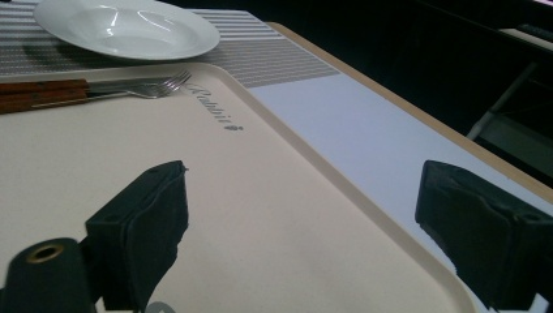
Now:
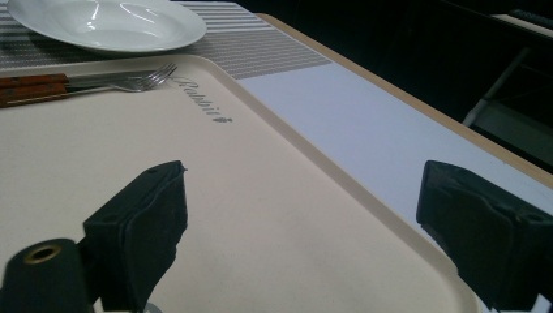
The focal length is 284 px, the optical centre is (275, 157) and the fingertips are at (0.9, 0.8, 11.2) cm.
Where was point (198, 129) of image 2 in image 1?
[210, 136]
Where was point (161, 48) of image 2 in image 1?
[177, 56]
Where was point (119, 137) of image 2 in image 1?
[135, 142]
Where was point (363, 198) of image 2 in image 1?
[365, 207]
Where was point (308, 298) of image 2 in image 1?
[311, 303]
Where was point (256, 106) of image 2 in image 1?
[265, 115]
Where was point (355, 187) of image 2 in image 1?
[358, 195]
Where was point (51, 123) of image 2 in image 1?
[72, 126]
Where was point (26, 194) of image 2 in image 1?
[49, 195]
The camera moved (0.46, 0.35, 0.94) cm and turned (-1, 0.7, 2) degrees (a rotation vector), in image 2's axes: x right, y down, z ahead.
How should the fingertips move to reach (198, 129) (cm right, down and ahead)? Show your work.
Match in image 1: (210, 136)
Lens distortion: small
Without the rotation = (210, 136) rotated by (1, -0.7, -2) degrees = (205, 133)
Disparity in x = 205 - 198 = 7 px, too small to triangulate
Estimated depth: about 26.4 cm
Right of the camera = (x - centre x) * depth / focal length = (198 - 275) * 26.4 / 284 = -7.2 cm
Down from the camera = (y - centre y) * depth / focal length = (129 - 157) * 26.4 / 284 = -2.6 cm
From the fingertips = (right, down, depth) - fingertips = (-7.2, -2.6, 26.4) - (0.9, 0.8, 11.2) = (-8.1, -3.4, 15.2) cm
Between the fingers? no
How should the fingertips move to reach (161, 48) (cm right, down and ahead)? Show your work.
Match in image 1: (177, 56)
Lens distortion: small
Without the rotation = (177, 56) rotated by (1, -0.7, -2) degrees = (169, 54)
Disparity in x = 169 - 161 = 8 px, too small to triangulate
Estimated depth: about 30.6 cm
Right of the camera = (x - centre x) * depth / focal length = (161 - 275) * 30.6 / 284 = -12.3 cm
Down from the camera = (y - centre y) * depth / focal length = (48 - 157) * 30.6 / 284 = -11.7 cm
From the fingertips = (right, down, depth) - fingertips = (-12.3, -11.7, 30.6) - (0.9, 0.8, 11.2) = (-13.2, -12.5, 19.4) cm
Between the fingers? no
